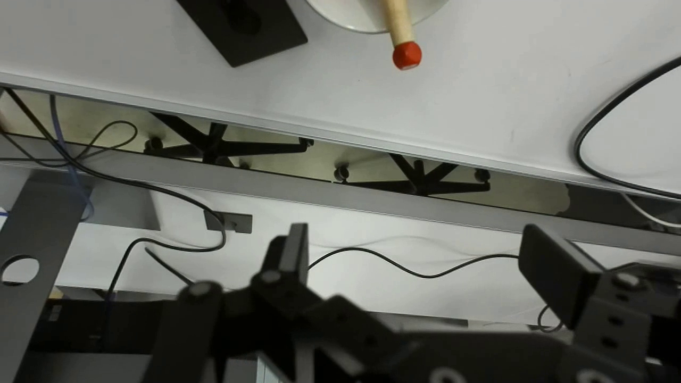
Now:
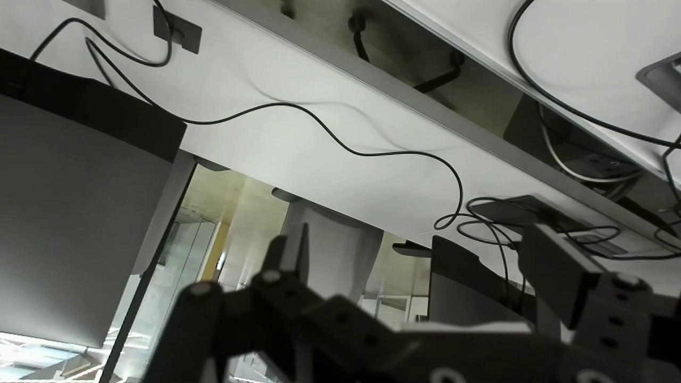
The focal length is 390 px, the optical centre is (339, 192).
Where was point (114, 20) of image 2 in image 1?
[169, 228]
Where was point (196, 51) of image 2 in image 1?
[249, 231]
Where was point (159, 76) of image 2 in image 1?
[214, 257]
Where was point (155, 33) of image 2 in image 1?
[208, 228]
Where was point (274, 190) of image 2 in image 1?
hidden
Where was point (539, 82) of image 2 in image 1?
[616, 176]
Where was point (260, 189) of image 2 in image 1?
hidden
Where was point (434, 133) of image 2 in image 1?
[507, 237]
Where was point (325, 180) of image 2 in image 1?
[396, 294]
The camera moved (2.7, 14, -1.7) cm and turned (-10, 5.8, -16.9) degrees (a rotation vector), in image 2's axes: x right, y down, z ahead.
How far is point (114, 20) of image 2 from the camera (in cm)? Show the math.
Match in image 1: (169, 228)
Lens distortion: small
Without the rotation = (169, 228) rotated by (10, -5.8, 16.9) degrees = (125, 100)
Parallax in y = 100 - 20 = 80 px
Pixels from centre = 100 - 192 = -92 px
Depth = (focal length × move down - pixels from centre × move ahead) / parallax = (390 × 14 - (-92) × (-1.7)) / 80 = (5460 - 156.4) / 80 = 5303.6 / 80 = 66.3 cm
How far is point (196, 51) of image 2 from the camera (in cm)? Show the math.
Match in image 1: (249, 231)
Lens distortion: small
Without the rotation = (249, 231) rotated by (10, -5.8, 16.9) degrees = (209, 129)
Parallax in y = 129 - 51 = 78 px
Pixels from centre = 129 - 192 = -63 px
Depth = (focal length × move down - pixels from centre × move ahead) / parallax = (390 × 14 - (-63) × (-1.7)) / 78 = (5460 - 107.1) / 78 = 5352.9 / 78 = 68.6 cm
